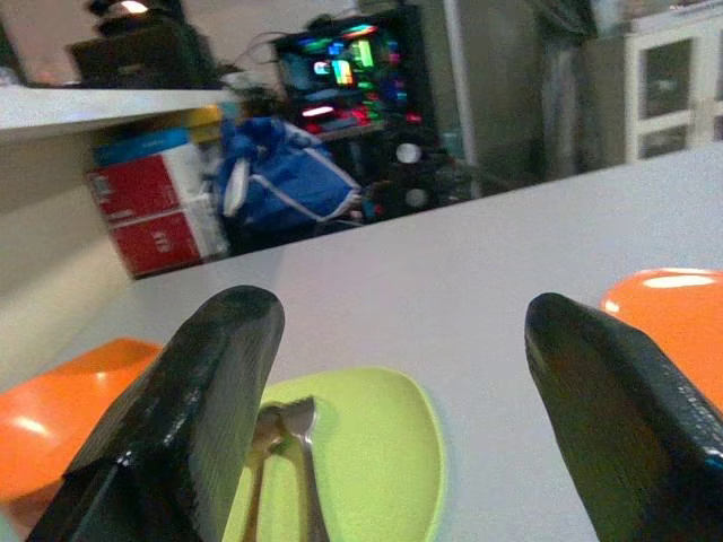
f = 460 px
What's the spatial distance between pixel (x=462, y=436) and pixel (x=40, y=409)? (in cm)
Around 36 centimeters.
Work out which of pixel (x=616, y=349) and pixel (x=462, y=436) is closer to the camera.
Pixel (x=616, y=349).
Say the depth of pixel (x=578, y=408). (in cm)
Around 8 centimeters.
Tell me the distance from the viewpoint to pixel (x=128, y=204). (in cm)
Around 82 centimeters.
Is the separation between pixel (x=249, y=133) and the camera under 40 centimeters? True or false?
False.
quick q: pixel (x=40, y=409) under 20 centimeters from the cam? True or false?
False.
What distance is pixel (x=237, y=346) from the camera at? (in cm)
Around 8 centimeters.
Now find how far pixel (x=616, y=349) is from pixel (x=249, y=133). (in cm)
Around 90 centimeters.
